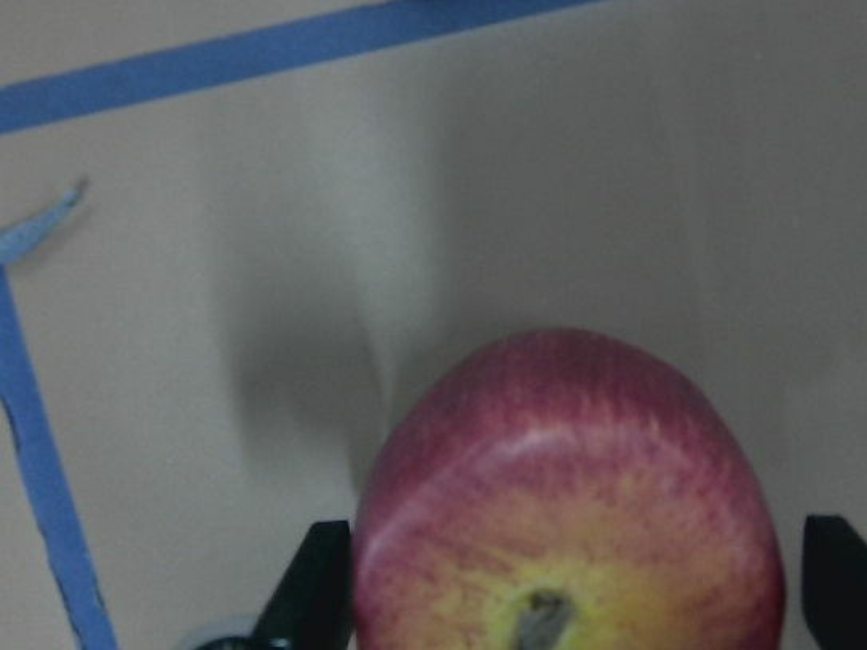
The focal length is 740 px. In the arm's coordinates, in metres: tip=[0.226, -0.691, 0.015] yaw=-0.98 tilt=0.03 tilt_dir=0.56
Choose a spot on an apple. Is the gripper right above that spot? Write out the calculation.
Apple: pixel (562, 502)
Going straight down, the gripper lands at: (572, 535)
Gap right in the image ≈ -0.003 m
Gap up in the image ≈ 0.020 m
Image right, in the arm's axes = (cos(yaw), sin(yaw)) = (cos(-0.98), sin(-0.98)) = (0.557, -0.830)
Image up, in the arm's axes = (-sin(yaw), cos(yaw)) = (0.830, 0.557)
Move = gap right × image right + gap up × image up = -0.003 × (0.557, -0.830) + 0.020 × (0.830, 0.557) = (0.015, 0.014) m
New position = tip + move = (0.226, -0.691) + (0.015, 0.014) = (0.241, -0.677) m
Length of the move = √(0.015² + 0.014²) = 0.021 m
Lined up (within 0.02 m)? 0.021 ≥ 0.02, so no
